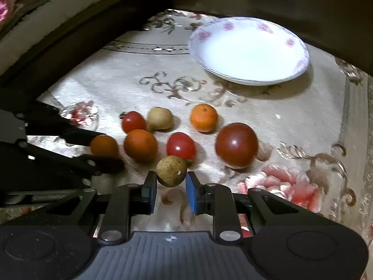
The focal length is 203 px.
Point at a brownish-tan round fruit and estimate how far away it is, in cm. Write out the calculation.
Pixel: (171, 171)
Endpoints: (165, 187), (175, 155)
Size in pixels = √((175 − 165)² + (187 − 155)²) = 34 px
Actual size ≈ 2.3 cm
Depth = focal length × actual size / size in pixels = 203 × 2.3 / 34 = 13.7 cm
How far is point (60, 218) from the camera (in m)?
0.059
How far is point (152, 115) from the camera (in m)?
0.222
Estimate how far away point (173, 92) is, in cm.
26.4
